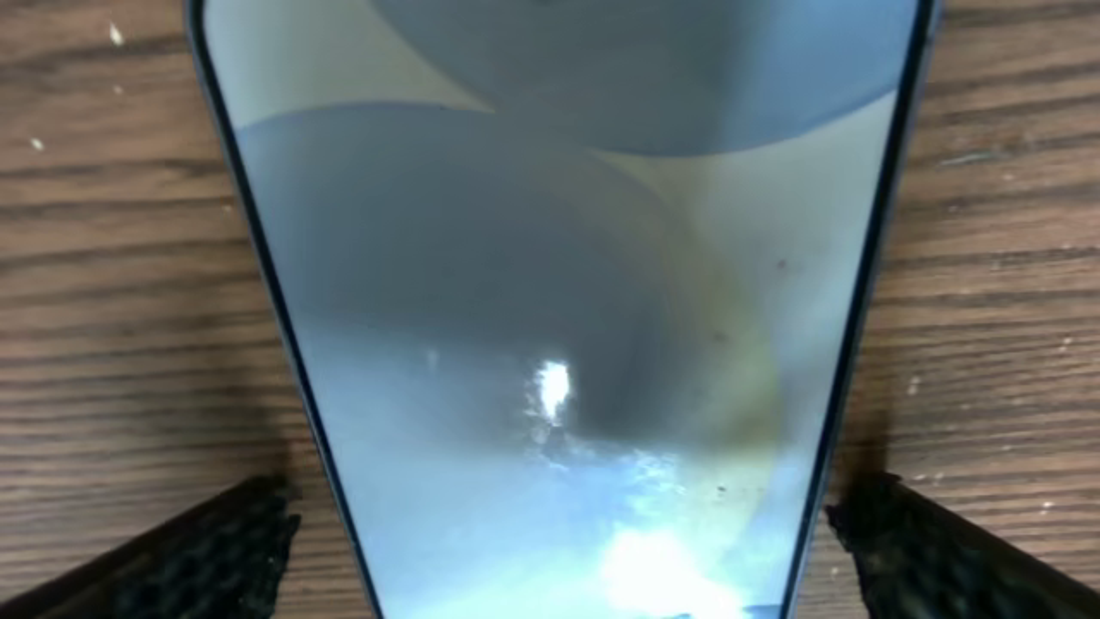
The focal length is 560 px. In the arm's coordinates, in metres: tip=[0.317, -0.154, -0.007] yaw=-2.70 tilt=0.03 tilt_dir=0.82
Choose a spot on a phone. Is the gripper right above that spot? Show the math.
Phone: pixel (568, 183)
Going straight down, the gripper lands at: (545, 508)
Gap right in the picture ~ 0.003 m
Gap up in the picture ~ 0.055 m
Picture right, in the arm's axes = (cos(yaw), sin(yaw)) = (cos(-2.70), sin(-2.70)) = (-0.904, -0.427)
Picture up, in the arm's axes = (-sin(yaw), cos(yaw)) = (0.427, -0.904)
Move = gap right * picture right + gap up * picture up = 0.003 * (-0.904, -0.427) + 0.055 * (0.427, -0.904) = (0.021, -0.051) m
Target = tip + move = (0.317, -0.154) + (0.021, -0.051) = (0.338, -0.205) m
Length of the move = sqrt(0.021**2 + (-0.051)**2) = 0.055 m
Lined up (within 0.02 m)? 0.055 >= 0.02, so no
